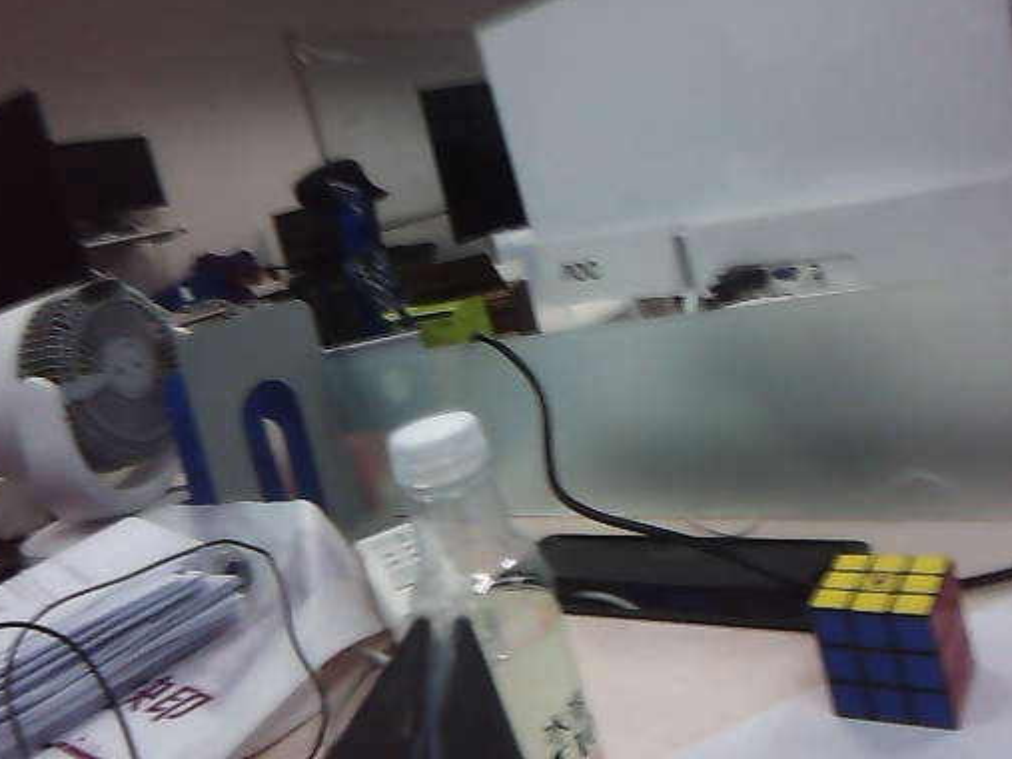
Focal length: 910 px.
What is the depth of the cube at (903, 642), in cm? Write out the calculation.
Physical size ≈ 7.5 cm
Opposite edges: (817, 642), (969, 642)
Size in the image = 969 - 817 = 152 px
Distance from the camera = focal length * physical size / size in the image = 910 * 7.5 / 152 = 44.9 cm
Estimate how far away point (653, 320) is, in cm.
70.6
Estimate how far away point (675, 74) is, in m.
0.825
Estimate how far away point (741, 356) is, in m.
0.679
